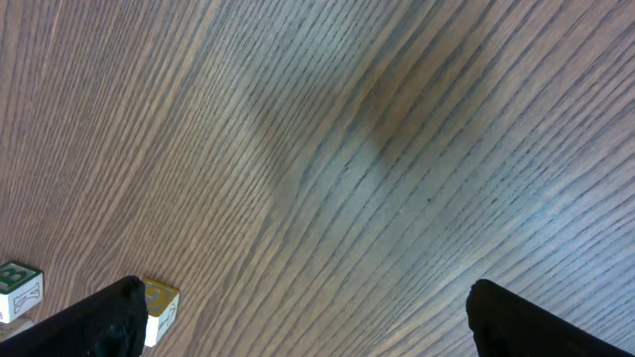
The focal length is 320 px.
Q1. How far away is the block at (21, 277) from the hand's fingertips, in centimeters? Digits only.
A1. 29.2

